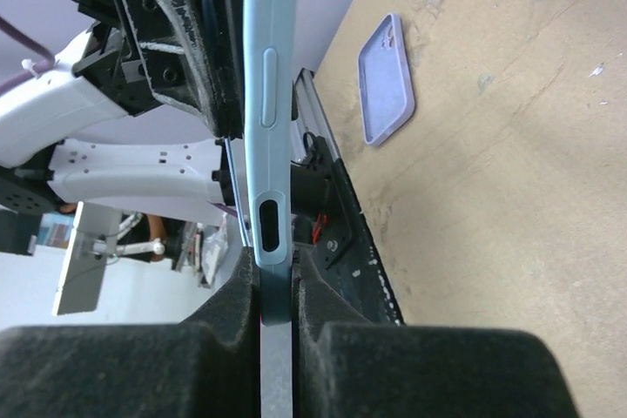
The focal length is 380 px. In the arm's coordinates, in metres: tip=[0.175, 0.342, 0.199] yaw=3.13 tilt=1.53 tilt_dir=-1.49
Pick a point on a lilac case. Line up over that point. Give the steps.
Lilac case: pixel (387, 91)
Where the gripper would land: (582, 312)
Offset right in the picture ≈ -0.088 m
Offset up in the picture ≈ 0.282 m
Picture right, in the arm's axes = (cos(yaw), sin(yaw)) = (cos(3.13), sin(3.13)) = (-1.000, 0.012)
Picture up, in the arm's axes = (-sin(yaw), cos(yaw)) = (-0.012, -1.000)
Move = offset right × picture right + offset up × picture up = -0.088 × (-1.000, 0.012) + 0.282 × (-0.012, -1.000) = (0.085, -0.283) m
Target = tip + move = (0.175, 0.342) + (0.085, -0.283) = (0.260, 0.059) m
Distance to move = √(0.085² + (-0.283)²) = 0.295 m
Lined up already (within 0.02 m)? 0.295 ≥ 0.02, so no
